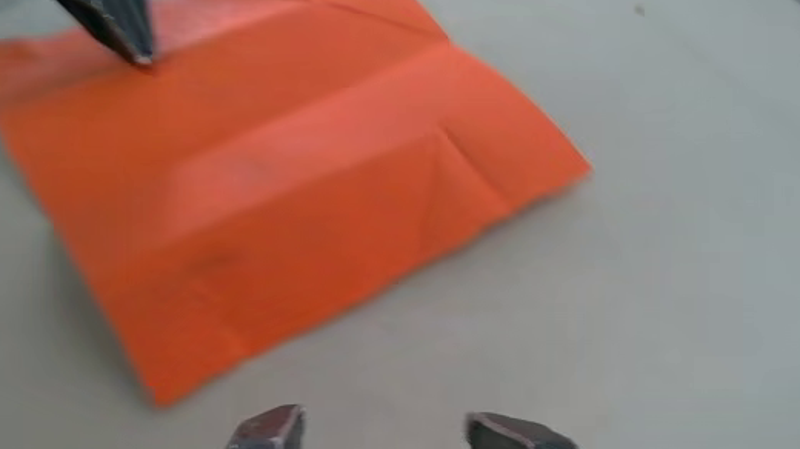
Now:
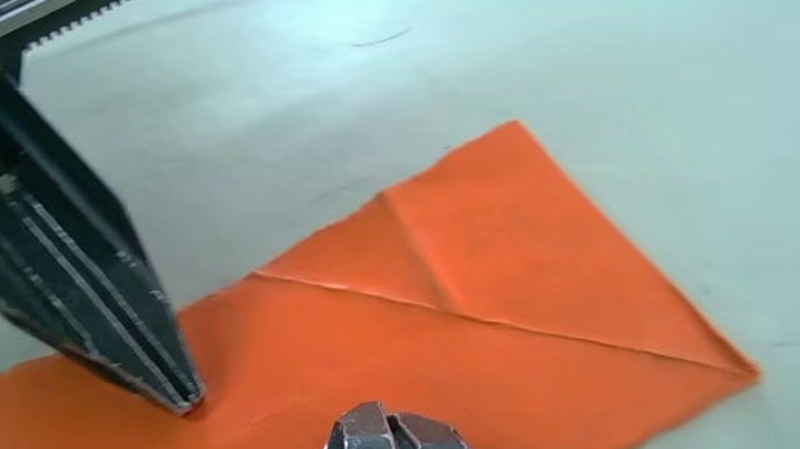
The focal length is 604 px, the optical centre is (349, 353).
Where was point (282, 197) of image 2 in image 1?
out of view
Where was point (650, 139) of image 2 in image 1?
out of view
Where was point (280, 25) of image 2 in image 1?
out of view
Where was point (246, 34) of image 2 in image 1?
out of view
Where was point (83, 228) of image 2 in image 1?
out of view
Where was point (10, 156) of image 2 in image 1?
out of view
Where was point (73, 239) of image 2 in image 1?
out of view
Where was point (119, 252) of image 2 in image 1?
out of view
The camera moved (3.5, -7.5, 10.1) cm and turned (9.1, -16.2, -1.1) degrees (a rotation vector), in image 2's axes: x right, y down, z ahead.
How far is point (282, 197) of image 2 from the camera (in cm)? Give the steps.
Match in image 1: out of view, so can't triangulate
Depth by eye ≈ 15.1 cm
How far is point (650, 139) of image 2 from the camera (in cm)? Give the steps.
Match in image 1: out of view, so can't triangulate
Depth by eye ≈ 13.8 cm
